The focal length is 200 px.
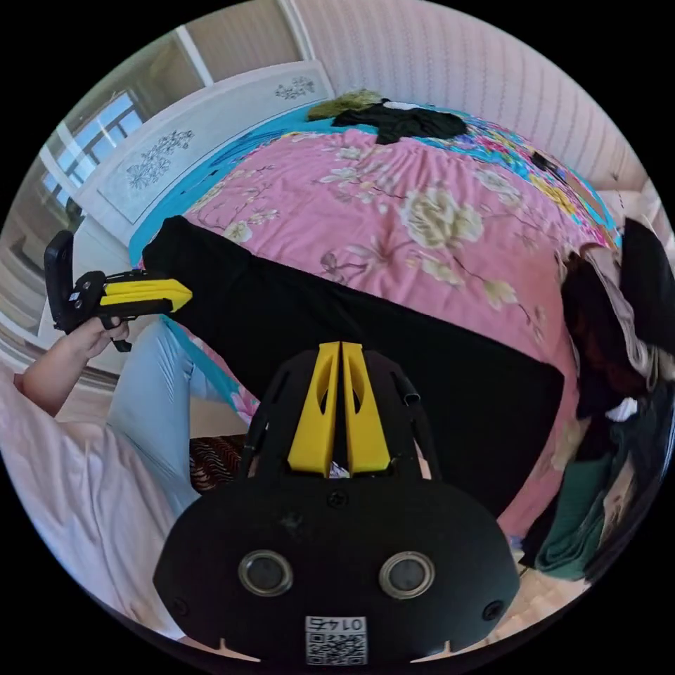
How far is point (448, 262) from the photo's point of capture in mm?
283

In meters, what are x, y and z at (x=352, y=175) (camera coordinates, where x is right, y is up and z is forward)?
(0.035, 0.447, 0.403)

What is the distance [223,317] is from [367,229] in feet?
1.03

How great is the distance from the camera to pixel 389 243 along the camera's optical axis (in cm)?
30.9

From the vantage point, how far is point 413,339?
0.812 ft

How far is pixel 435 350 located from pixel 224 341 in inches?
13.23

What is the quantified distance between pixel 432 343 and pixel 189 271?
1.740 ft

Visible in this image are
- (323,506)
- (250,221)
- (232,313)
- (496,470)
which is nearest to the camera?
(323,506)

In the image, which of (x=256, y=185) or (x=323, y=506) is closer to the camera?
(x=323, y=506)

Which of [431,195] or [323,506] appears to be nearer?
[323,506]

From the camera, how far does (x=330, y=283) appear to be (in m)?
0.30

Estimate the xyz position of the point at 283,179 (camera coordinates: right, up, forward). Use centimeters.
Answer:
(-15.9, 46.8, 42.5)

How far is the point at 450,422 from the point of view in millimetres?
216

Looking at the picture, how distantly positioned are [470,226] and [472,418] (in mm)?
348

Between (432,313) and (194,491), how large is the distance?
0.57 metres

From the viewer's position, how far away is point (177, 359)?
1.437 feet

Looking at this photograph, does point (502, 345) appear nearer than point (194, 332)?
Yes

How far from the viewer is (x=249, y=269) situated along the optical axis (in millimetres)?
340

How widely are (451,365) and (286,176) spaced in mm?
619

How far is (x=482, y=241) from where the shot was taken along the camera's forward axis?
0.28m

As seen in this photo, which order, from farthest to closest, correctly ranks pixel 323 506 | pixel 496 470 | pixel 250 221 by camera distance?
pixel 250 221, pixel 496 470, pixel 323 506

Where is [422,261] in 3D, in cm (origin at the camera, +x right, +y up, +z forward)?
(13.5, 13.7, 28.6)

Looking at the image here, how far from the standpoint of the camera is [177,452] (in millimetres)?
302
